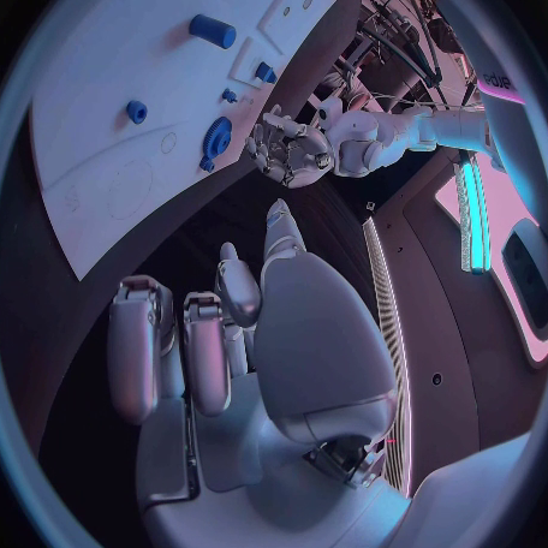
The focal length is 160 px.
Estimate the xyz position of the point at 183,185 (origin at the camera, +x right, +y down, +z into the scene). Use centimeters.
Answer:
(-15.4, -12.1, 23.6)

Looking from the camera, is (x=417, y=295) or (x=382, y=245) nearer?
(x=417, y=295)

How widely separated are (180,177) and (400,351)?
1.743m

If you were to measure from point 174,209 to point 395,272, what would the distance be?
6.951 feet

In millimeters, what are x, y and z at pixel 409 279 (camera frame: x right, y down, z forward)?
(1470, 43, 1406)

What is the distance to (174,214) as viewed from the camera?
285mm

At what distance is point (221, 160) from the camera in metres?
0.309

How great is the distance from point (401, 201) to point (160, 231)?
2.914 metres

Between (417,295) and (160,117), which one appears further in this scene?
(417,295)

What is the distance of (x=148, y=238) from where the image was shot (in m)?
0.236

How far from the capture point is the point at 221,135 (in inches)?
8.41

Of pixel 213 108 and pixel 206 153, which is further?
pixel 206 153

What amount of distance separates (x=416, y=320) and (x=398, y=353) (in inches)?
12.30

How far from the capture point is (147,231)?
22.2 cm

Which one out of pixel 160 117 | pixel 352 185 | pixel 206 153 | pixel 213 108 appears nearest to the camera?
pixel 160 117

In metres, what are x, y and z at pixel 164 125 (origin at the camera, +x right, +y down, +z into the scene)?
(-0.110, -0.120, 0.115)

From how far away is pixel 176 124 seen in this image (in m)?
0.136

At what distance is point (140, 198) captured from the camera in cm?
15.5

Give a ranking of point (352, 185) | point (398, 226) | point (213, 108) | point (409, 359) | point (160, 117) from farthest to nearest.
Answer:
point (352, 185) → point (398, 226) → point (409, 359) → point (213, 108) → point (160, 117)

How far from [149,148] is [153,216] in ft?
0.388

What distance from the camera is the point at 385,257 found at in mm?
1862

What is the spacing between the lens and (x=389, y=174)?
6.773 ft

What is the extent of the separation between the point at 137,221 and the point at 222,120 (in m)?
0.175
